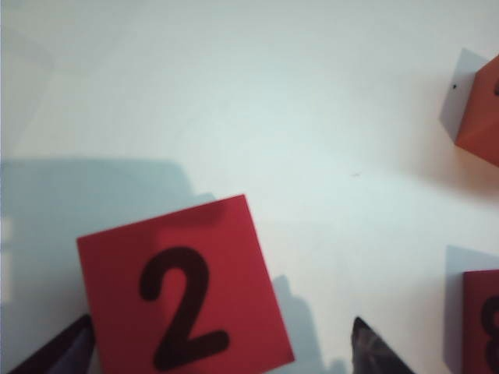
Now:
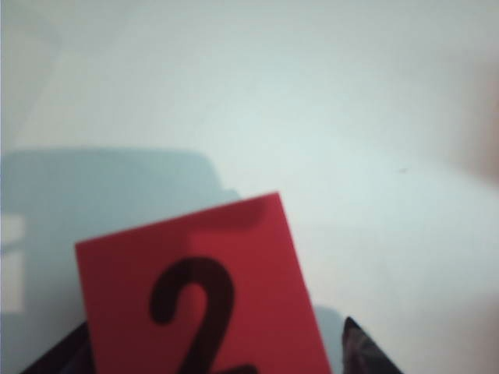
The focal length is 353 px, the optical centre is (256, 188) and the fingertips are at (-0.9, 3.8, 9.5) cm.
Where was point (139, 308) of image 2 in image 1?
[131, 288]
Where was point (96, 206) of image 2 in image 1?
[87, 208]
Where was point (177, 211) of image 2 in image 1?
[161, 211]
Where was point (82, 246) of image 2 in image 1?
[83, 240]
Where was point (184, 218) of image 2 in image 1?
[167, 216]
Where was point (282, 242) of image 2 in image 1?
[247, 234]
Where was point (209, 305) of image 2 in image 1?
[188, 285]
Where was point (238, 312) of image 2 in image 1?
[212, 290]
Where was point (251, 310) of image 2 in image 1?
[222, 288]
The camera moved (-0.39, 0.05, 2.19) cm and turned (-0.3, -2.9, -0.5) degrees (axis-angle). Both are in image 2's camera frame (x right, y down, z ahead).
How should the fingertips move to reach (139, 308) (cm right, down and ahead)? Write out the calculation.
Same point in image 1: (131, 288)
Lens distortion: small
Without the rotation = (131, 288) rotated by (0.3, 2.9, 0.5) degrees = (150, 283)
Shift in y = 283 − 308 = -25 px
Pixels from centre = 283 − 188 = 95 px
Depth = (focal length × move down − pixels from centre × move ahead) / shift = (353 × 0.05 − 95 × 2.19) / (-25) = (17.65 − 208.05) / (-25) = -190.4 / (-25) = 7.6 cm
Right of the camera = (x − centre x) × depth / focal length = (139 − 256) × 7.6 / 353 = -2.5 cm
Down from the camera = (y − centre y) × depth / focal length = (308 − 188) × 7.6 / 353 = 2.6 cm
Offset = (right, down, depth) − fingertips = (-2.5, 2.6, 7.6) − (-0.9, 3.8, 9.5) = (-1.6, -1.2, -1.9) cm
Between the fingers? no
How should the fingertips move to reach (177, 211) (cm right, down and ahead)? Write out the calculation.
Same point in image 1: (161, 211)
Lens distortion: small
Without the rotation = (161, 211) rotated by (0.3, 2.9, 0.5) degrees = (180, 208)
Shift in x = 180 − 177 = 3 px, too small to triangulate
Estimated depth ≈ 13.8 cm
Right of the camera = (x − centre x) × depth / focal length = (177 − 256) × 13.8 / 353 = -3.1 cm
Down from the camera = (y − centre y) × depth / focal length = (211 − 188) × 13.8 / 353 = 0.9 cm
Offset = (right, down, depth) − fingertips = (-3.1, 0.9, 13.8) − (-0.9, 3.8, 9.5) = (-2.2, -2.9, 4.3) cm
Between the fingers? no
